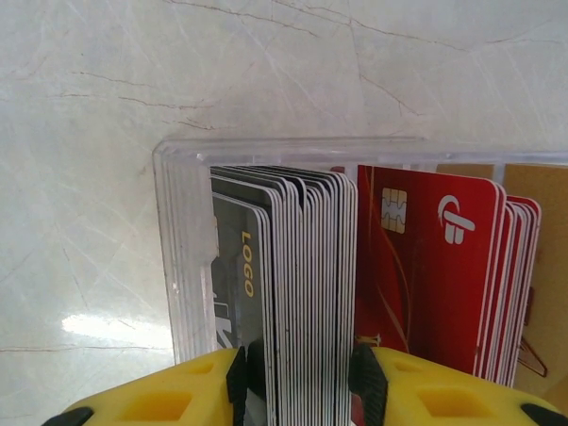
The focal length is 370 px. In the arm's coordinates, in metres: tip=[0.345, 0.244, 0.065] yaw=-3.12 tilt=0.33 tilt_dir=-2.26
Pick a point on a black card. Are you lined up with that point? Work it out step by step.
Black card: at (237, 284)
Going straight down, the gripper lands at: (303, 367)
Gap right in the image: about -0.015 m
Gap up in the image: about 0.021 m
Image right, in the arm's axes = (cos(yaw), sin(yaw)) = (cos(-3.12), sin(-3.12)) = (-1.000, -0.022)
Image up, in the arm's axes = (-sin(yaw), cos(yaw)) = (0.022, -1.000)
Move = gap right * image right + gap up * image up = -0.015 * (-1.000, -0.022) + 0.021 * (0.022, -1.000) = (0.015, -0.021) m
New position = tip + move = (0.345, 0.244) + (0.015, -0.021) = (0.360, 0.223) m
Length of the move = sqrt(0.015^2 + (-0.021)^2) = 0.026 m
Lined up (within 0.02 m)? 0.026 >= 0.02, so no
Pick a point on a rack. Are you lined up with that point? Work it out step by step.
Rack: at (184, 245)
Going straight down, the gripper lands at: (303, 367)
Gap right in the image: about -0.032 m
Gap up in the image: about 0.020 m
Image right, in the arm's axes = (cos(yaw), sin(yaw)) = (cos(-3.12), sin(-3.12)) = (-1.000, -0.022)
Image up, in the arm's axes = (-sin(yaw), cos(yaw)) = (0.022, -1.000)
Move = gap right * image right + gap up * image up = -0.032 * (-1.000, -0.022) + 0.020 * (0.022, -1.000) = (0.032, -0.019) m
New position = tip + move = (0.345, 0.244) + (0.032, -0.019) = (0.377, 0.225) m
Length of the move = sqrt(0.032^2 + (-0.019)^2) = 0.037 m
Lined up (within 0.02 m)? 0.037 >= 0.02, so no
